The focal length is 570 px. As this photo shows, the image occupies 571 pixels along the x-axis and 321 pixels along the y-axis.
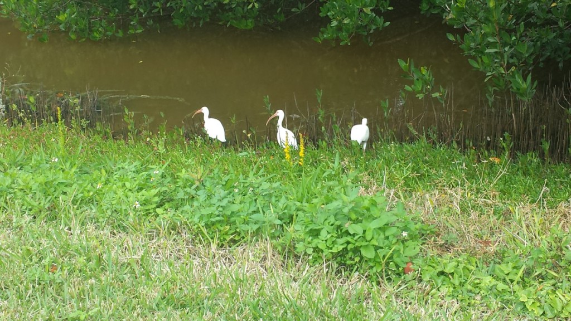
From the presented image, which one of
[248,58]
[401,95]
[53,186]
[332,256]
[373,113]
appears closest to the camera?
[332,256]

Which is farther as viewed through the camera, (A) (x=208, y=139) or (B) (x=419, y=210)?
(A) (x=208, y=139)

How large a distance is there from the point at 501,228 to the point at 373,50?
6.77 m

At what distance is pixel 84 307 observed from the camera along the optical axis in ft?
9.39

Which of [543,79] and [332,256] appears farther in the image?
[543,79]

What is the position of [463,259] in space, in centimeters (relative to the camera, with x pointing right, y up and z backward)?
(99, -55, -316)

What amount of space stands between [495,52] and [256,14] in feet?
16.4

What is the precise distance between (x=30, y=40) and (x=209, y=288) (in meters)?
11.2

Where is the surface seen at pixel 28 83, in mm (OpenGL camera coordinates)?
(-4396, 1310, -9695)

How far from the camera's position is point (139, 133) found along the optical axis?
280 inches

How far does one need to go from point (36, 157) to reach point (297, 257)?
8.14 ft

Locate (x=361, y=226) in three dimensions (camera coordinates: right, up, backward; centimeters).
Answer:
(42, -37, -314)

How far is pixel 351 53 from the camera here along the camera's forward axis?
9.84 metres

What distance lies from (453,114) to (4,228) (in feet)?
13.3

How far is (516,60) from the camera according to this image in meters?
4.77

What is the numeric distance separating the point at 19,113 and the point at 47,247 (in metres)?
3.96

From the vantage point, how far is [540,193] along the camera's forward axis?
13.0 ft

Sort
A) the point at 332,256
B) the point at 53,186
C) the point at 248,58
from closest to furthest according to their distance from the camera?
the point at 332,256
the point at 53,186
the point at 248,58

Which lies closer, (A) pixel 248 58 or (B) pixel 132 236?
(B) pixel 132 236

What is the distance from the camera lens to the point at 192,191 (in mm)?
3855

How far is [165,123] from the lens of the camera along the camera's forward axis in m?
6.76

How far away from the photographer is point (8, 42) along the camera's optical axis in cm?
1239

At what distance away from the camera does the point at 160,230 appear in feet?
11.8
